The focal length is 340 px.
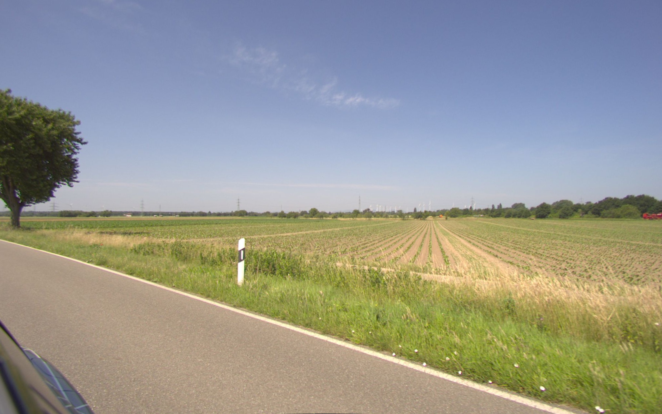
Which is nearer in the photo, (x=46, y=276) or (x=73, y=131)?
(x=46, y=276)

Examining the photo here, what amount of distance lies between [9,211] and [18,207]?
747 mm

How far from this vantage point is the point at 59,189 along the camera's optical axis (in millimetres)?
33309

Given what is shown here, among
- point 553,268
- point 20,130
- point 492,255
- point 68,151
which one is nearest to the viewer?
point 553,268

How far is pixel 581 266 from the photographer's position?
54.9 feet

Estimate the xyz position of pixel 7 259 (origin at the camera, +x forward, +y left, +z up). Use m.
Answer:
(11.80, 10.92, -1.80)

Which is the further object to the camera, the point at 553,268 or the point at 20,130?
the point at 20,130

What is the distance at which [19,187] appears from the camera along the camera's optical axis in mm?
28473

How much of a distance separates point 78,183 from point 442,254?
3279 cm

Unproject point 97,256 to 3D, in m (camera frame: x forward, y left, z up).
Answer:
(10.93, 7.24, -1.58)

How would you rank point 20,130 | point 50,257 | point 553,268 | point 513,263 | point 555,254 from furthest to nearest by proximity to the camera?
point 20,130 → point 555,254 → point 513,263 → point 553,268 → point 50,257

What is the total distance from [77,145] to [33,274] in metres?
32.6

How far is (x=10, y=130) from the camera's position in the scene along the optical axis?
26985 millimetres

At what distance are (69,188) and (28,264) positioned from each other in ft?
84.0

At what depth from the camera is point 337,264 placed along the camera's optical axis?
15058mm

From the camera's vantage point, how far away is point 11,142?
27.3m

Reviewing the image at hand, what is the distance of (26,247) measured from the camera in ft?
52.4

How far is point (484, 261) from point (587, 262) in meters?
6.31

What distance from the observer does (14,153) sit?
2702cm

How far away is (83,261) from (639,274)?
21.3 meters

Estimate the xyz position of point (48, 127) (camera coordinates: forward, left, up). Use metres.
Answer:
(30.98, 24.96, 6.89)

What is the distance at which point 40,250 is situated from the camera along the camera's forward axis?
14577 millimetres

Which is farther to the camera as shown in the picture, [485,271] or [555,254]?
[555,254]
